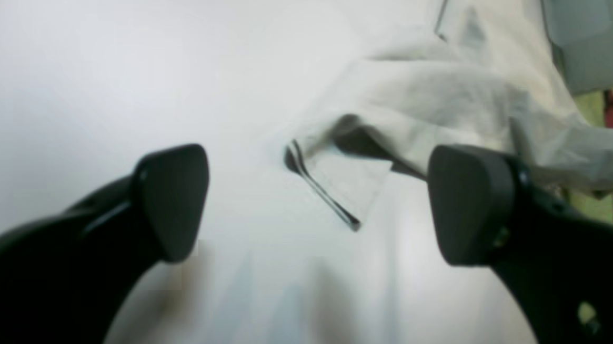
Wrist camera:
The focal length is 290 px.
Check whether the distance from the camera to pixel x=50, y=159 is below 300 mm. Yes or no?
yes
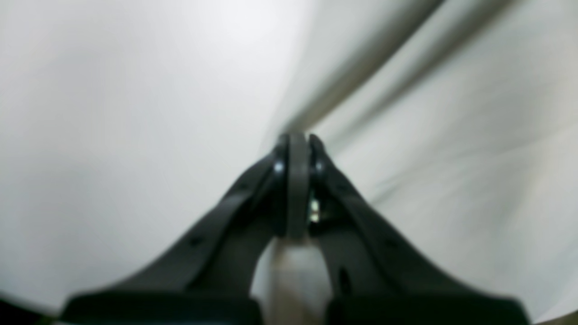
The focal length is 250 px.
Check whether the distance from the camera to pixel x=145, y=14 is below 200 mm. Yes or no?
yes
